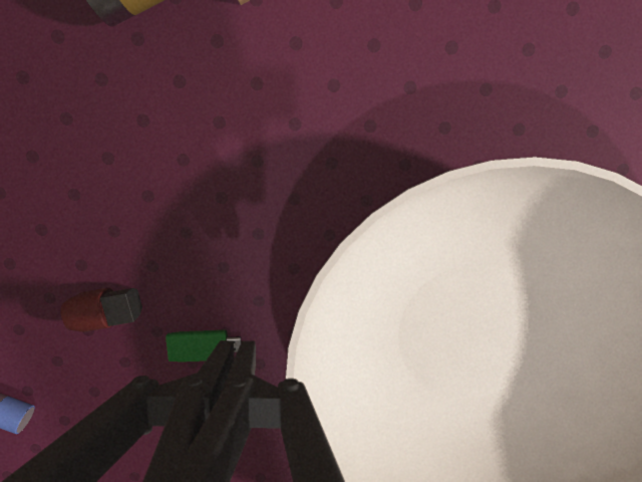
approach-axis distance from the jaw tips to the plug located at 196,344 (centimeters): 6
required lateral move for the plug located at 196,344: left
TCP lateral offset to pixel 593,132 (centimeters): right 15
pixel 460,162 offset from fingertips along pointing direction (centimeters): 6
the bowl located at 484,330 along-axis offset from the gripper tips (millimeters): 58
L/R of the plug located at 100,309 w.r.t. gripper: left
